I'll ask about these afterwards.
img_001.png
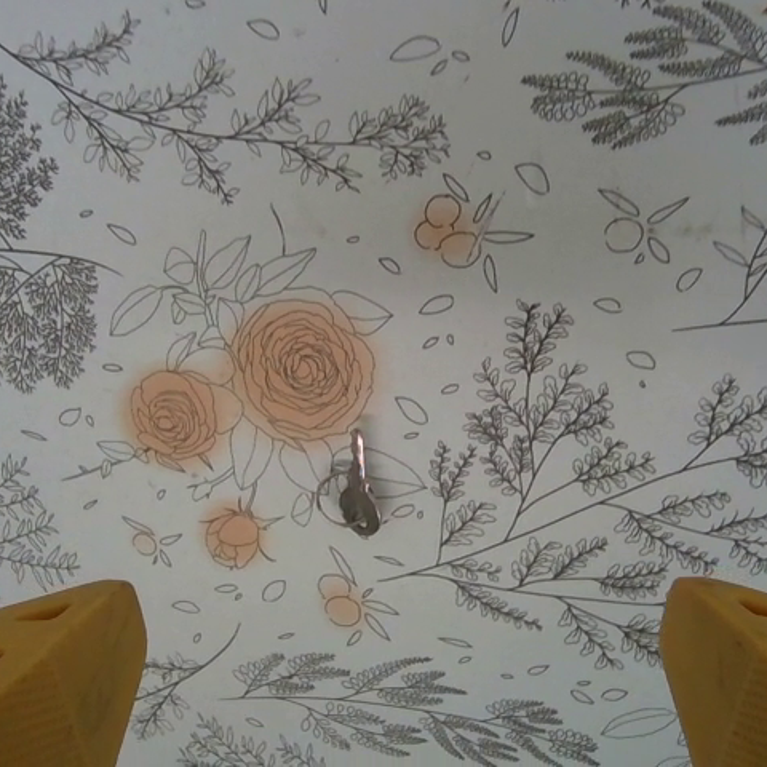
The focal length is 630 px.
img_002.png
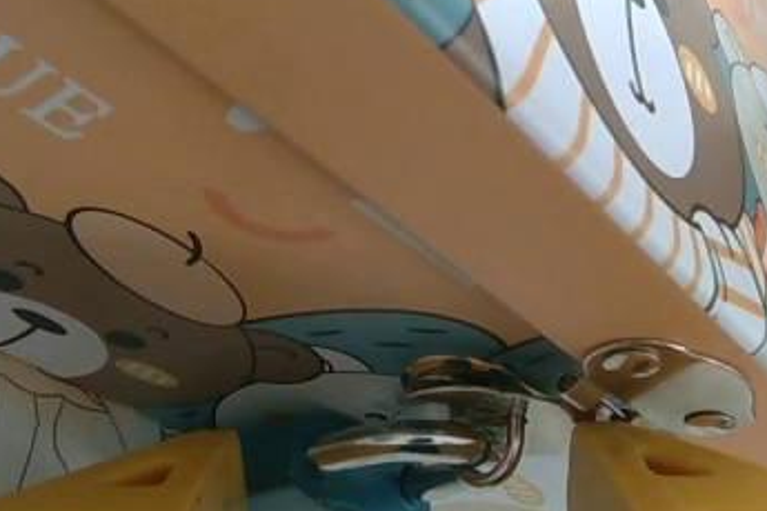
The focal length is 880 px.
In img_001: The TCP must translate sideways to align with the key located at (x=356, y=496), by 12 mm left.
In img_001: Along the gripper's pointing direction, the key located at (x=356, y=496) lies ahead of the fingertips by 68 mm.
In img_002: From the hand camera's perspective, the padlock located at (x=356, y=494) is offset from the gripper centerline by 5 mm down.
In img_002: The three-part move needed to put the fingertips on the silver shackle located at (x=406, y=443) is 0 mm left, 5 mm up and 2 mm back.
